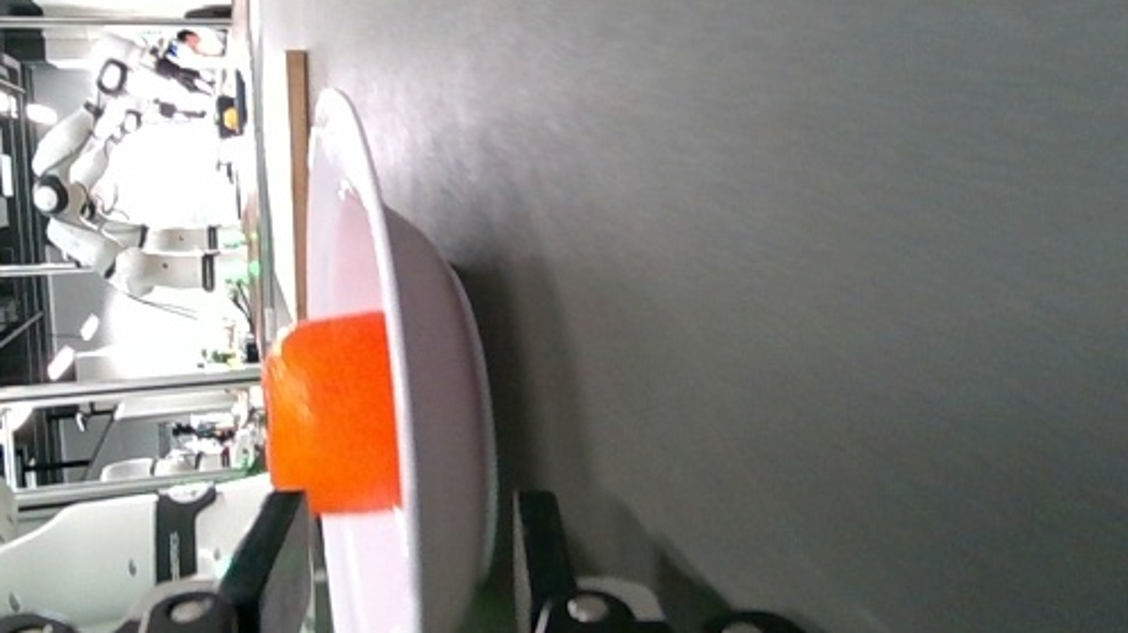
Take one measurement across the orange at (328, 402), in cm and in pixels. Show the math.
Real size ≈ 4.9 cm
Edges: (323, 319), (337, 514)
Size in the image = √((337 − 323)² + (514 − 319)²) = 196 px
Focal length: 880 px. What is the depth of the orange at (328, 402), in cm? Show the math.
Depth = focal length × real size / size in the image = 880 × 4.9 / 196 = 22.0 cm
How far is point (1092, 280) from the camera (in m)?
0.073
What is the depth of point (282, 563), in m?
0.144
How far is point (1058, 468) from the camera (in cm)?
7.6
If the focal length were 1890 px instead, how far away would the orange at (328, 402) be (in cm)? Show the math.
Depth = focal length × real size / size in the image = 1890 × 4.9 / 196 = 47.2 cm
